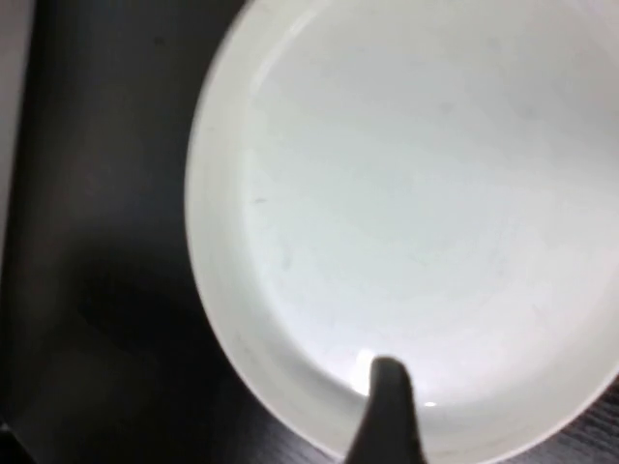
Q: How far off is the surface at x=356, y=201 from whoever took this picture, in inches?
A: 8.7 in
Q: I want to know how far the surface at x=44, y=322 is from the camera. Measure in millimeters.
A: 379 mm
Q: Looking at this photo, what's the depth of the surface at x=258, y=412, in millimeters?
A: 261 mm
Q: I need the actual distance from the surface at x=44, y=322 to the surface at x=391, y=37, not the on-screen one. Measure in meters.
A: 0.290 m
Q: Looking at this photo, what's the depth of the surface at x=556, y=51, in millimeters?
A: 174 mm
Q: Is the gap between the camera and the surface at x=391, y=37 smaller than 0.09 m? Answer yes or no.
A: no
